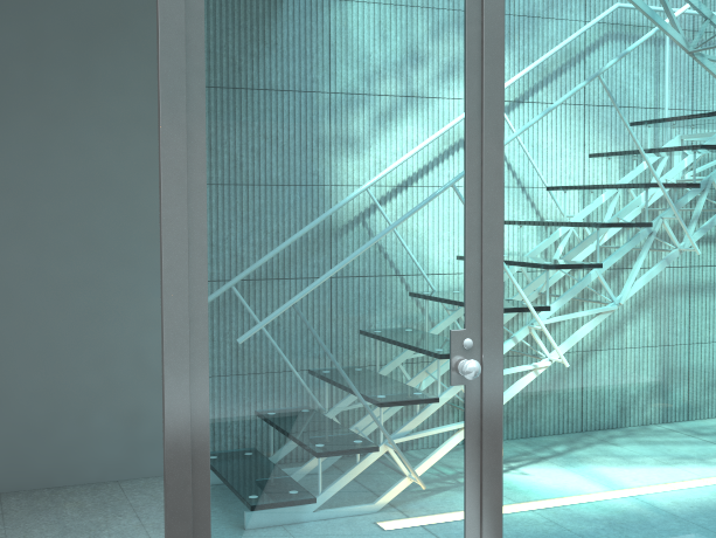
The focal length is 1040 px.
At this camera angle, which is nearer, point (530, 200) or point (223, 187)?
point (223, 187)

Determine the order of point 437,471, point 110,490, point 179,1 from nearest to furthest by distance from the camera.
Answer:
point 179,1, point 437,471, point 110,490

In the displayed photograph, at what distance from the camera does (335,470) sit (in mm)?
2538

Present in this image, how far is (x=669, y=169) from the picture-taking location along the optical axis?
2834mm

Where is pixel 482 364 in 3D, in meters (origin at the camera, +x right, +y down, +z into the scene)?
(0.32, 0.25, 2.65)

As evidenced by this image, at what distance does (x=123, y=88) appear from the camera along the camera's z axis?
4.25 metres

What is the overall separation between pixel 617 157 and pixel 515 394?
27.6 inches

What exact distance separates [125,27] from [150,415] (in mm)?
1583

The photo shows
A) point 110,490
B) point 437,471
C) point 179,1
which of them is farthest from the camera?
point 110,490

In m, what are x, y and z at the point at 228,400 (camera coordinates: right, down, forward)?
(-0.30, 0.31, 2.44)

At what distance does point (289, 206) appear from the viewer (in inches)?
96.9

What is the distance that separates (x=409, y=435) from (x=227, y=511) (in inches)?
19.0

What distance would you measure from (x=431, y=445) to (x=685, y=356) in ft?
2.66

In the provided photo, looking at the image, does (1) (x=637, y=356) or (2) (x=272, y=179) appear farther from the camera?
(1) (x=637, y=356)

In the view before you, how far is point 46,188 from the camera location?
417 cm

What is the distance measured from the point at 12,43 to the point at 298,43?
6.77 ft

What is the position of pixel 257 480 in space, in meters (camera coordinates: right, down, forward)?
(-0.24, 0.50, 2.47)

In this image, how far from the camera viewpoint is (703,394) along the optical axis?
9.57 ft

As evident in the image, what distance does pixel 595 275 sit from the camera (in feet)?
9.08

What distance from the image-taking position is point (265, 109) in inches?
95.6

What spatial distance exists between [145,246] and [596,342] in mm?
2178

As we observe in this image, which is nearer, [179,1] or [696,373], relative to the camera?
[179,1]

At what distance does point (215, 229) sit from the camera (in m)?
2.40
